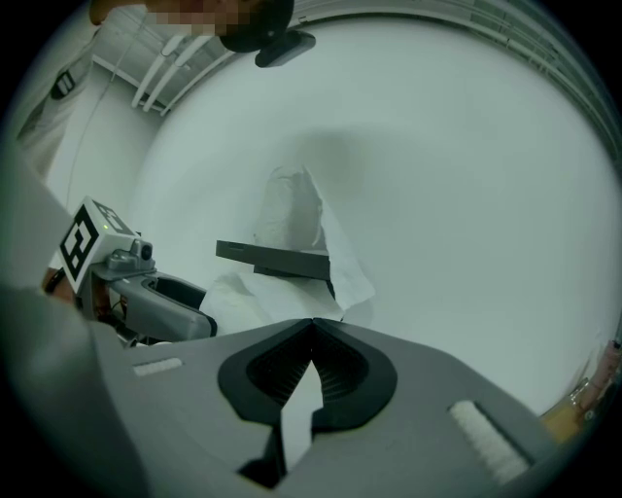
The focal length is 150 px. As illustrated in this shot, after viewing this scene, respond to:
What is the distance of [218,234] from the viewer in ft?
0.91

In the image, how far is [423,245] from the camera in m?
0.17

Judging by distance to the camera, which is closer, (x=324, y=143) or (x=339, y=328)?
(x=339, y=328)

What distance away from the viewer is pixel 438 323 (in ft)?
0.48

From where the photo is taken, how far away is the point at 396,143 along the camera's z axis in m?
0.19

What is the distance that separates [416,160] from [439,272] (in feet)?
0.54

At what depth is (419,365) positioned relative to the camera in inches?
1.76

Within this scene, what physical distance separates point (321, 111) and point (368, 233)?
26.9 cm

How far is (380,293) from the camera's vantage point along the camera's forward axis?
0.18 metres

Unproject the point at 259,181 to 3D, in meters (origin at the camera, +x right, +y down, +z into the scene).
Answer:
(-0.099, -0.125, 0.257)

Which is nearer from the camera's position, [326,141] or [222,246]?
[222,246]

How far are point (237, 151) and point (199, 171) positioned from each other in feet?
0.52

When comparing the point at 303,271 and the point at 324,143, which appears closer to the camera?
the point at 303,271

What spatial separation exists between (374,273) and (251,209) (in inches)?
9.19

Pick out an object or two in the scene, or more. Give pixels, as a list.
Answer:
- narrow white paper strip (296,418)

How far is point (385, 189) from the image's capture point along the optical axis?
7.39 inches

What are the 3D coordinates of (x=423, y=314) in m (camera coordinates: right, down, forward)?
(0.147, 0.090, 0.157)

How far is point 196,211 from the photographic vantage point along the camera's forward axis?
31.6 centimetres
